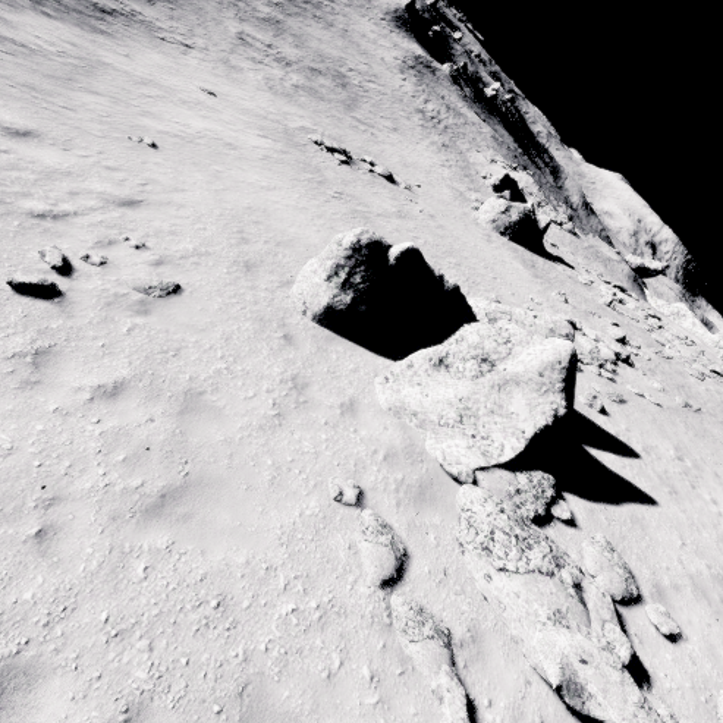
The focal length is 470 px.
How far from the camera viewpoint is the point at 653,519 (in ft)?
34.2

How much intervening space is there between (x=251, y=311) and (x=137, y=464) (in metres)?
4.67

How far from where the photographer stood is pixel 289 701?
5011 millimetres

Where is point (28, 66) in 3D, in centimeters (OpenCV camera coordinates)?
(-1070, -948, 1391)

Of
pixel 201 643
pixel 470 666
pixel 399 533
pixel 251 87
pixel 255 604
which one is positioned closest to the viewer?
pixel 201 643

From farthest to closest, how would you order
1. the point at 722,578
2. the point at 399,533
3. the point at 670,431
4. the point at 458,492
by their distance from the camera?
the point at 670,431, the point at 722,578, the point at 458,492, the point at 399,533

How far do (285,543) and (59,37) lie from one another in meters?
21.8

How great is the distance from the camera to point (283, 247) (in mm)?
13348

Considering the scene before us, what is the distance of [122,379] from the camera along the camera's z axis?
278 inches

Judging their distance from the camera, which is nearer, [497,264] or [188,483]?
[188,483]

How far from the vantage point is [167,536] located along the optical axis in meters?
5.65

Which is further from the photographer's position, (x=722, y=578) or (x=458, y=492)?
(x=722, y=578)

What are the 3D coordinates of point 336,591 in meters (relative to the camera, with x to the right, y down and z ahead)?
(-0.34, 2.93, 6.14)

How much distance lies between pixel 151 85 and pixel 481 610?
895 inches

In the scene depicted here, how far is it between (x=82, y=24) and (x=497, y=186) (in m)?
41.4

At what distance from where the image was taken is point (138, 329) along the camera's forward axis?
8024mm

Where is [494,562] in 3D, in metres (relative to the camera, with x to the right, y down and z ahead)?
(1.96, 2.98, 7.32)

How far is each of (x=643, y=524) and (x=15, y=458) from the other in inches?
438

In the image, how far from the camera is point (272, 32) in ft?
147

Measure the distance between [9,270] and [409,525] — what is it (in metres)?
7.88

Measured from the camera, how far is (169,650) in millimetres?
4820

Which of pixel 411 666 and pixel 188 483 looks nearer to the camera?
pixel 411 666

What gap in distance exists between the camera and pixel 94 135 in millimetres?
13064
